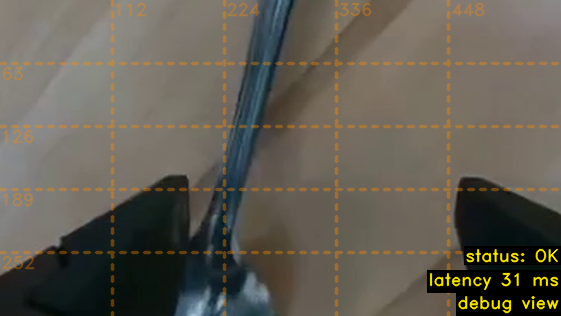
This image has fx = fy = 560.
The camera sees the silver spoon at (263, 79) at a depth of 0.11 m.
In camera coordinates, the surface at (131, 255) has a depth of 0.08 m.
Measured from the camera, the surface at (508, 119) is 0.11 m away.
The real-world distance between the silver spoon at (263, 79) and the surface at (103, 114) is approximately 0.04 m.
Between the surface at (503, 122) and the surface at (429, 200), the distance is 0.02 m.
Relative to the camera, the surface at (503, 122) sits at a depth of 0.11 m.
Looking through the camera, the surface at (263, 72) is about 0.11 m away.
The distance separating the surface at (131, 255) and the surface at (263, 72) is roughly 0.05 m.
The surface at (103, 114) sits 0.12 m from the camera.
